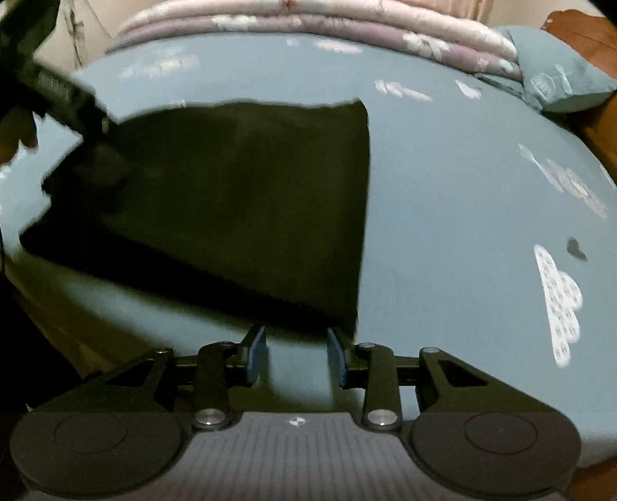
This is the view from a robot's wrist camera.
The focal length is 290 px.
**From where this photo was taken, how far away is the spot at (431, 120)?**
roughly 44.5 cm

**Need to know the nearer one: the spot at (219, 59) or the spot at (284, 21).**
the spot at (219, 59)

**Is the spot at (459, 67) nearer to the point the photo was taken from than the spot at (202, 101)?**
no

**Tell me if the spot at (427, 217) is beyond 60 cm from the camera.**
no

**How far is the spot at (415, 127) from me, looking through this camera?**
roughly 41.7 cm

